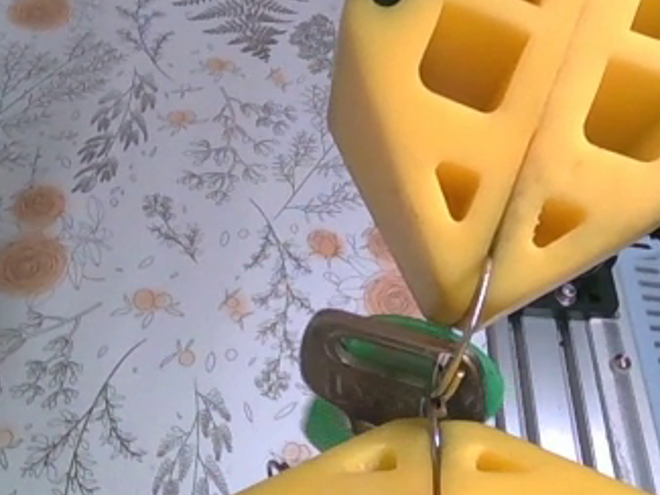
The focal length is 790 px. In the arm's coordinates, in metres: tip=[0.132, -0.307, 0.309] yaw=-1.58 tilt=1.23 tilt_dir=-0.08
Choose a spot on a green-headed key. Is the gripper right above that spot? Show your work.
Green-headed key: pixel (374, 358)
Where the gripper would land: (436, 458)
Gap right in the image ≈ -0.009 m
Gap up in the image ≈ 0.008 m
Image right, in the arm's axes = (cos(yaw), sin(yaw)) = (cos(-1.58), sin(-1.58)) = (-0.009, -1.000)
Image up, in the arm's axes = (-sin(yaw), cos(yaw)) = (1.000, -0.009)
Move = gap right × image right + gap up × image up = -0.009 × (-0.009, -1.000) + 0.008 × (1.000, -0.009) = (0.008, 0.009) m
New position = tip + move = (0.132, -0.307) + (0.008, 0.009) = (0.140, -0.298) m
Distance to move = √(0.008² + 0.009²) = 0.012 m
Lined up (within 0.02 m)? 0.012 < 0.02, so yes
